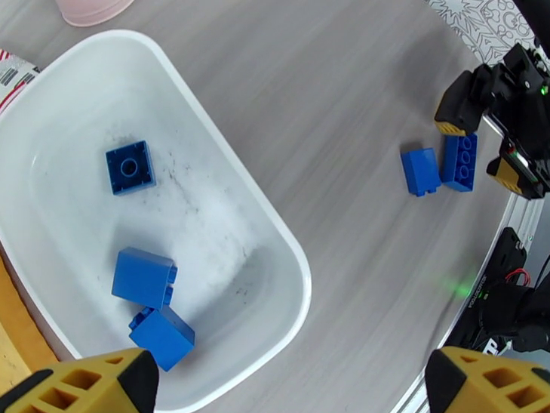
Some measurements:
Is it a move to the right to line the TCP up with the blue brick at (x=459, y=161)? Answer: Yes.
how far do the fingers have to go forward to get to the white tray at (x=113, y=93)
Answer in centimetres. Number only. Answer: 17.4
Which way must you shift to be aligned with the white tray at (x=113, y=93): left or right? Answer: left
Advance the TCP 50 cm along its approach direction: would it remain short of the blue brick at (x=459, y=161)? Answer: No.
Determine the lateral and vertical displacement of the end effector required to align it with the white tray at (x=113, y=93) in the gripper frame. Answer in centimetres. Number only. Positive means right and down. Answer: (-13.4, -7.9)
